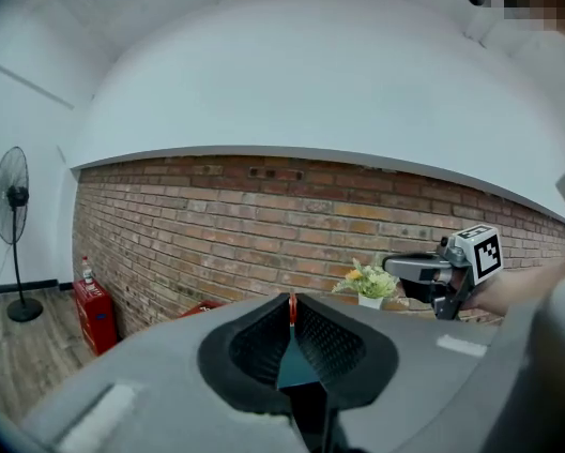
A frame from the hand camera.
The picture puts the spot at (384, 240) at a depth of 56.4 centimeters.
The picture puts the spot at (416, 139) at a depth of 41.0 centimeters.
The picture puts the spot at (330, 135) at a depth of 46.7 centimeters.
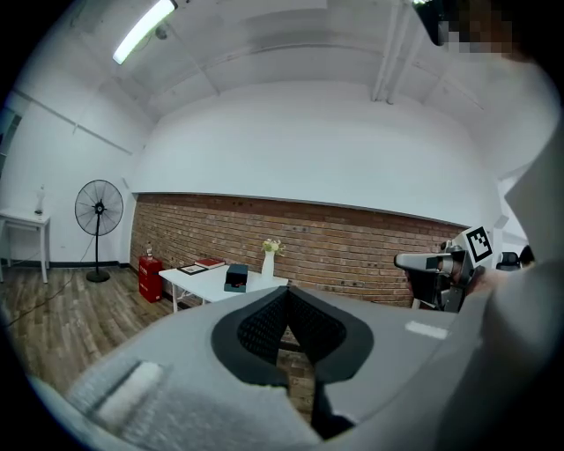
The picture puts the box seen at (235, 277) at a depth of 86.5 centimeters.
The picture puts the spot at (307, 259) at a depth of 111.4 centimeters.
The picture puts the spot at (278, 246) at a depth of 107.1 centimeters.
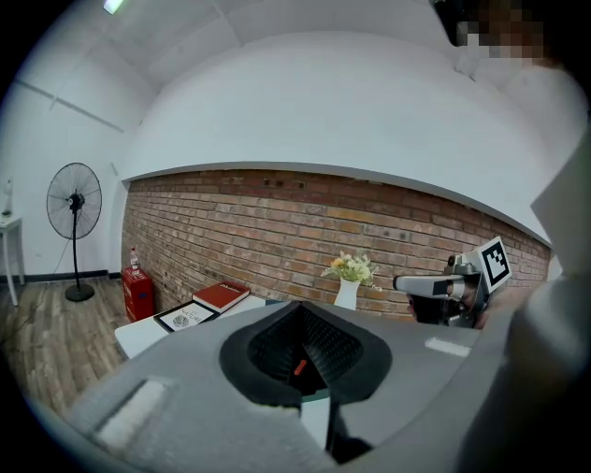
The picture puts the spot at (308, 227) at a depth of 68.8 centimeters.
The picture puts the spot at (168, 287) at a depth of 92.2 centimeters.
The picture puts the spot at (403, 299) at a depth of 57.2 centimeters.
